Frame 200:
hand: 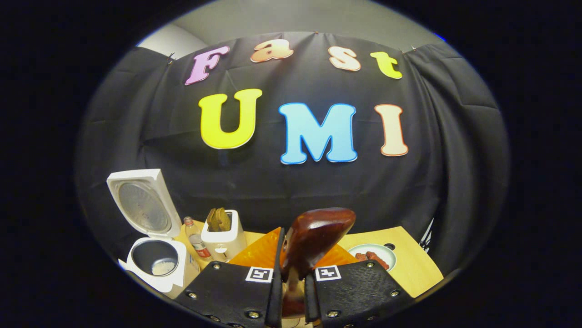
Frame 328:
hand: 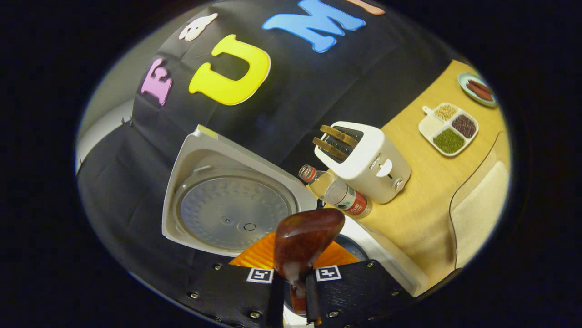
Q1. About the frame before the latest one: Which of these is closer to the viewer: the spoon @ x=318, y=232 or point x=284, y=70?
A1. spoon @ x=318, y=232

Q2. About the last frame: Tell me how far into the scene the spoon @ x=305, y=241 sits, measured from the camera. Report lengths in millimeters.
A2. 58

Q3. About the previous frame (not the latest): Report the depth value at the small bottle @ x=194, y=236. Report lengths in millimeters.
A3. 339

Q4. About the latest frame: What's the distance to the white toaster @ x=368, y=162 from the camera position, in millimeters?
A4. 213

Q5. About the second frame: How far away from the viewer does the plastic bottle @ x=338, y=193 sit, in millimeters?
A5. 261

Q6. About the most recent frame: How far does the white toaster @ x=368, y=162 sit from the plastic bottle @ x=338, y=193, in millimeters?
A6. 89

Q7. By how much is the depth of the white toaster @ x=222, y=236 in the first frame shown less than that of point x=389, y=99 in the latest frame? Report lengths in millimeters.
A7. 60

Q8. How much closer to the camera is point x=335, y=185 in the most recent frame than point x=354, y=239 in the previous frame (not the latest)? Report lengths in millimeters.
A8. 259

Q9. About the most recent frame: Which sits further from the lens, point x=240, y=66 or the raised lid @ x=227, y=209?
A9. point x=240, y=66

